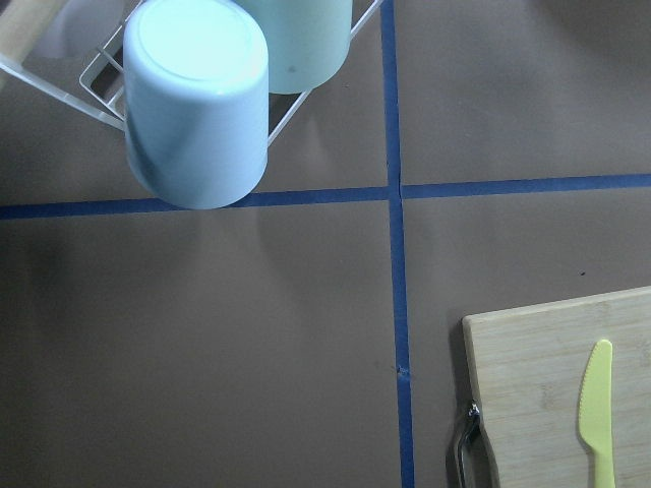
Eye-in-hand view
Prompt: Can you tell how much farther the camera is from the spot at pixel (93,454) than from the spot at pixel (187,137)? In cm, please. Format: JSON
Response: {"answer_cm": 14.5}

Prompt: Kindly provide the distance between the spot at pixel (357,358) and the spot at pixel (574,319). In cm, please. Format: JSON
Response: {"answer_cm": 15.7}

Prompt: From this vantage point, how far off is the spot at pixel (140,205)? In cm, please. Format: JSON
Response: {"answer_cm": 34.5}

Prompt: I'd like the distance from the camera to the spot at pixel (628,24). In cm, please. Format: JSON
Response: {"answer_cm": 34.3}

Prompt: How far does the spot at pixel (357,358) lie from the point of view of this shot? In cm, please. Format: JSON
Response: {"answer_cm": 35.0}

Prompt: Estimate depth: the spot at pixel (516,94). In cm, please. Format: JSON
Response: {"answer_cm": 34.5}

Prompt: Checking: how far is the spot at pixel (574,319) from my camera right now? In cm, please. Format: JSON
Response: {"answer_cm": 33.7}

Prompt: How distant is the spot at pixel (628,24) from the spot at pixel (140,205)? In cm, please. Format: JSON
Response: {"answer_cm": 38.0}

